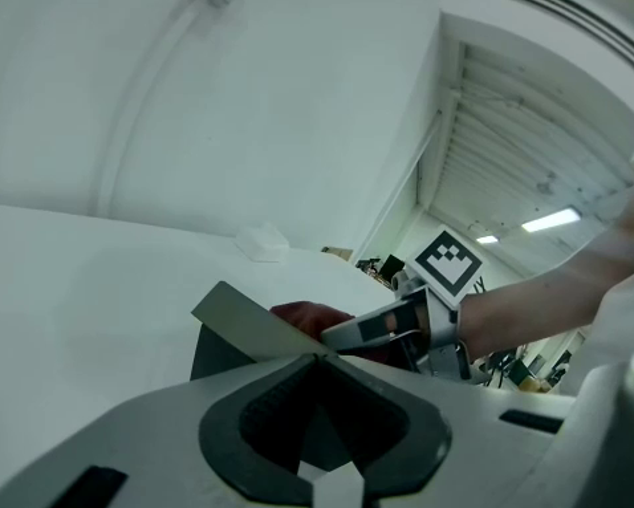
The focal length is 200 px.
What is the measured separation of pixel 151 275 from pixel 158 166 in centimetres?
25.2

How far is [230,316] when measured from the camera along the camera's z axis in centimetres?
11.5

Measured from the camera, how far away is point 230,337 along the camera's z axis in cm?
11.2

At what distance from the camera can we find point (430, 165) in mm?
2972

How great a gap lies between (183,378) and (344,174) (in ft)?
3.28

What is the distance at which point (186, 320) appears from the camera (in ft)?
0.68

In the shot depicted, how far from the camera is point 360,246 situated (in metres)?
2.02

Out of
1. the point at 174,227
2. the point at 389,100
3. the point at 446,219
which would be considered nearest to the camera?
the point at 174,227

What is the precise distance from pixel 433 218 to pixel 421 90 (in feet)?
14.38

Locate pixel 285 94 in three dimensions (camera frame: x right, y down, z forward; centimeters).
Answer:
(-8.3, -43.6, 46.3)

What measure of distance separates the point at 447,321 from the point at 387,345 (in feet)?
0.21

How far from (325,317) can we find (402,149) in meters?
1.69

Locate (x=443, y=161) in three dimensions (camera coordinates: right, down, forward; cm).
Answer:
(212.0, -156.8, 288.8)

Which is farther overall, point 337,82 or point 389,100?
point 389,100

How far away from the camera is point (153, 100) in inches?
9.83

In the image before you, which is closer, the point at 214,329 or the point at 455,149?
the point at 214,329

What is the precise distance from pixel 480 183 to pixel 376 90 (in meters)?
3.23

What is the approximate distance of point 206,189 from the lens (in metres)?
0.45

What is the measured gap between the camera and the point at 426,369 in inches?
6.61

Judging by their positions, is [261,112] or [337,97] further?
[337,97]

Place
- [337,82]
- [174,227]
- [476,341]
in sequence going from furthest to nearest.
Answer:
[337,82]
[174,227]
[476,341]

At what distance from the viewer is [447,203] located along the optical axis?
4410mm

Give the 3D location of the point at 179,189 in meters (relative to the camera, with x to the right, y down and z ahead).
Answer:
(-0.312, -0.151, 0.394)
